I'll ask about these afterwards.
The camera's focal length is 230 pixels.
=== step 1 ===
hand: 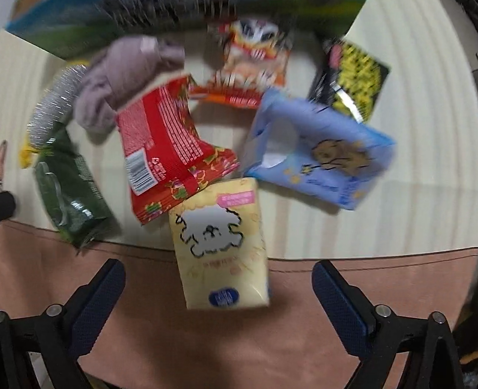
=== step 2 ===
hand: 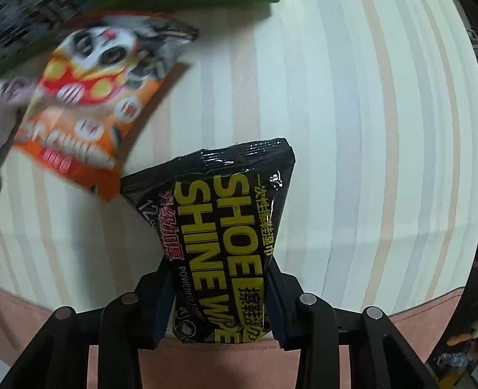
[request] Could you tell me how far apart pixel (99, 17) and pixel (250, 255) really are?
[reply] ~12.6 cm
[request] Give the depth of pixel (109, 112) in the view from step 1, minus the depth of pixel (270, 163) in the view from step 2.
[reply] 8.5 cm
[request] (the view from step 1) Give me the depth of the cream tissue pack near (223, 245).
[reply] ~14.9 cm
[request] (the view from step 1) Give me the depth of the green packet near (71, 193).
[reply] ~15.7 cm
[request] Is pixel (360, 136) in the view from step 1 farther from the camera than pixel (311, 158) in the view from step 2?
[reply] yep
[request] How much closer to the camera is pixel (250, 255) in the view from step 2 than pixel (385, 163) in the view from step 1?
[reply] 4.8 cm
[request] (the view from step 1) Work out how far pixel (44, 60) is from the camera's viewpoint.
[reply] ~18.8 cm
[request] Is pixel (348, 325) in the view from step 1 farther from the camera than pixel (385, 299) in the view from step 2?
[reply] nope
